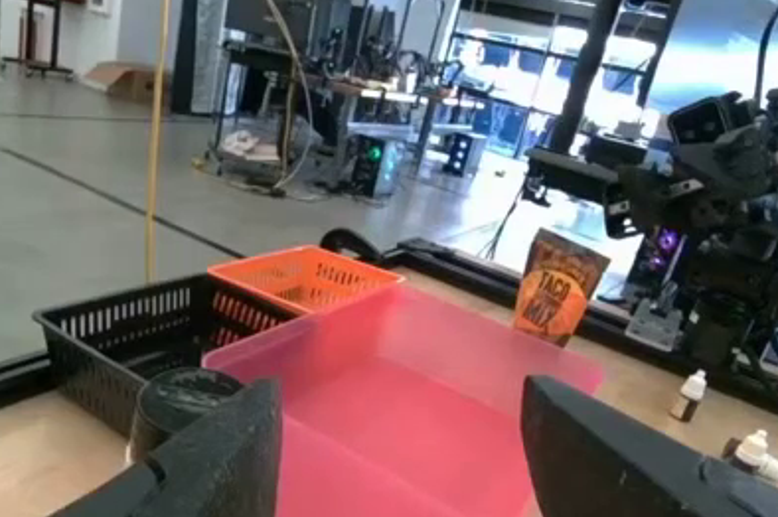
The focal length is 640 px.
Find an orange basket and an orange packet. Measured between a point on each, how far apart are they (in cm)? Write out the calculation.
Orange basket: at (309, 279), depth ≈ 60.0 cm
Orange packet: at (563, 271), depth ≈ 61.3 cm
Gap in the image plane ≈ 24.4 cm
Depth gap = 61.3 − 60.0 = 1.3 cm
Distance = √(gap in the image plane² + depth gap²) = √(24.4² + 1.3²) = 24.4 cm
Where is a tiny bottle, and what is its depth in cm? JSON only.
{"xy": [686, 405], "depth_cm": 57.4}
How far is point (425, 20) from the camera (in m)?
4.953
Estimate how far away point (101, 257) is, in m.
2.778
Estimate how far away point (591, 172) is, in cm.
116.3
